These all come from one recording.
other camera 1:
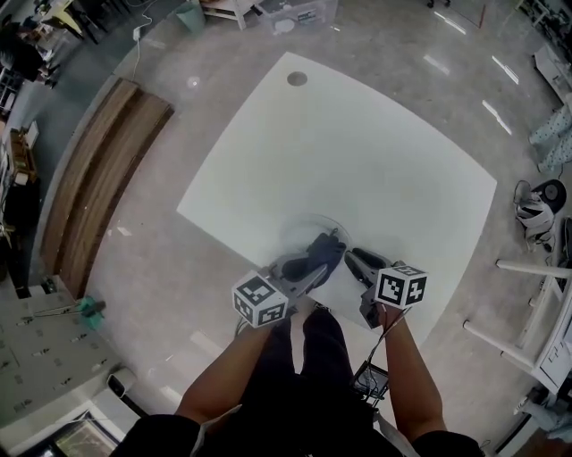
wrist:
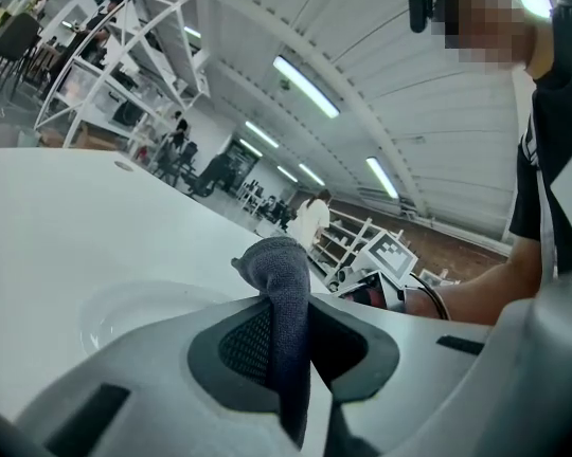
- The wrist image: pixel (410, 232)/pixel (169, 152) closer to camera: Pixel (169, 152).
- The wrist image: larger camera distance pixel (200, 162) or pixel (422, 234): Pixel (200, 162).
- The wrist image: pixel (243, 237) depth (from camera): 0.50 metres.
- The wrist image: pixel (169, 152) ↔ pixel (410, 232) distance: 5.84 metres.
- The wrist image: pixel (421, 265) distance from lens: 3.12 metres.
